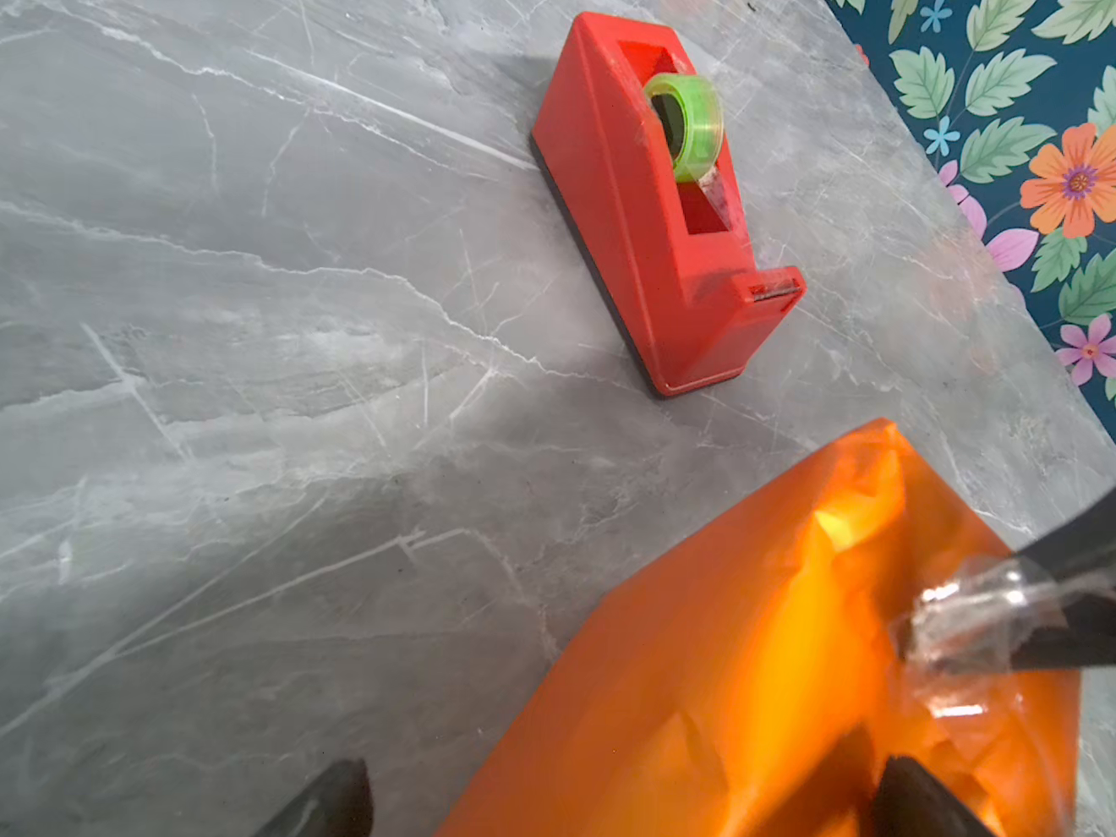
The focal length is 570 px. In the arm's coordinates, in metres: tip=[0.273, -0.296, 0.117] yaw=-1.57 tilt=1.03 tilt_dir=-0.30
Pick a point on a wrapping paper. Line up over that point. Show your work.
Wrapping paper: at (656, 831)
Spot straight below the gripper: (634, 784)
Error right in the image ≈ -0.004 m
Error up in the image ≈ -0.006 m
Image right, in the arm's axes = (cos(yaw), sin(yaw)) = (cos(-1.57), sin(-1.57)) = (0.001, -1.000)
Image up, in the arm's axes = (-sin(yaw), cos(yaw)) = (1.000, 0.001)
Move = error right × image right + error up × image up = -0.004 × (0.001, -1.000) + (-0.006) × (1.000, 0.001) = (-0.006, 0.004) m
New position = tip + move = (0.273, -0.296) + (-0.006, 0.004) = (0.267, -0.292) m
Length of the move = √((-0.006)² + 0.004²) = 0.007 m
Lined up before moving (within 0.02 m)? 0.007 < 0.02, so yes
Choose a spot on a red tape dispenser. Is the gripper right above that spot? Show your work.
Red tape dispenser: at (628, 137)
Spot straight below the gripper: (634, 784)
Error right in the image ≈ 0.019 m
Error up in the image ≈ 0.230 m
Image right, in the arm's axes = (cos(yaw), sin(yaw)) = (cos(-1.57), sin(-1.57)) = (0.001, -1.000)
Image up, in the arm's axes = (-sin(yaw), cos(yaw)) = (1.000, 0.001)
Move = error right × image right + error up × image up = 0.019 × (0.001, -1.000) + 0.230 × (1.000, 0.001) = (0.230, -0.019) m
New position = tip + move = (0.273, -0.296) + (0.230, -0.019) = (0.503, -0.315) m
Length of the move = √(0.230² + (-0.019)²) = 0.231 m
Lined up (within 0.02 m)? 0.231 ≥ 0.02, so no
